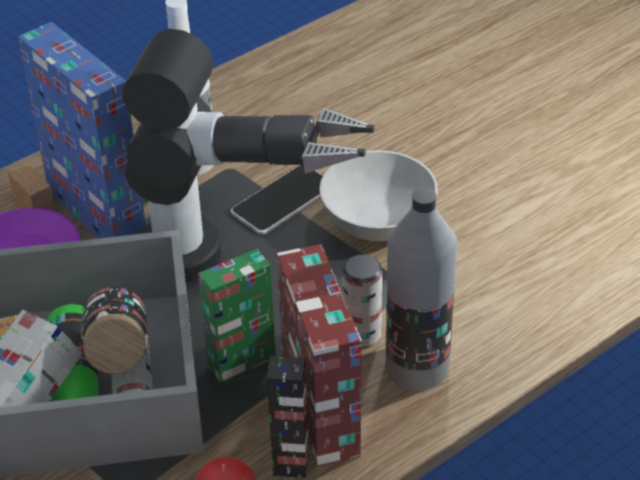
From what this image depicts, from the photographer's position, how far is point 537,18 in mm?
2577

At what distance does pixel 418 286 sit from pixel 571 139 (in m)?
0.629

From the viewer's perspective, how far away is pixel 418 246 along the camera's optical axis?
177.9 centimetres

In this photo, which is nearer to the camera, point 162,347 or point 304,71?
point 162,347

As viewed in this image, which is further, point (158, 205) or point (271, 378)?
point (158, 205)

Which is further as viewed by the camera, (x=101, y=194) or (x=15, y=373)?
(x=101, y=194)

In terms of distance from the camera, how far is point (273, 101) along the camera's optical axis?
241.4 cm

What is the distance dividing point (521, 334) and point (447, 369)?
13.3cm

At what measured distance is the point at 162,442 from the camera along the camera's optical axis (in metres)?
1.848

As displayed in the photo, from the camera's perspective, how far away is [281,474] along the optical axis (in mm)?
1838

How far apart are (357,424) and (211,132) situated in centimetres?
43.5

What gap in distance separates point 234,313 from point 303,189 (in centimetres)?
40.1

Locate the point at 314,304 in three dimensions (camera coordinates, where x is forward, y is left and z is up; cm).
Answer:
(175.8, 0.7, -7.9)

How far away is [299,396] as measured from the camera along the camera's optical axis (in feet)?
5.678

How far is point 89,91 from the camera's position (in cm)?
195.5

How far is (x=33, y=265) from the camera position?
1998 mm

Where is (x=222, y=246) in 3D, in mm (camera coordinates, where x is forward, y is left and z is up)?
(2157, 146, -10)

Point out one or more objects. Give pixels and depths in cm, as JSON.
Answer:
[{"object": "can", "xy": [364, 296], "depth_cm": 192.9}, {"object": "bowl", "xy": [373, 192], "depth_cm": 222.4}]
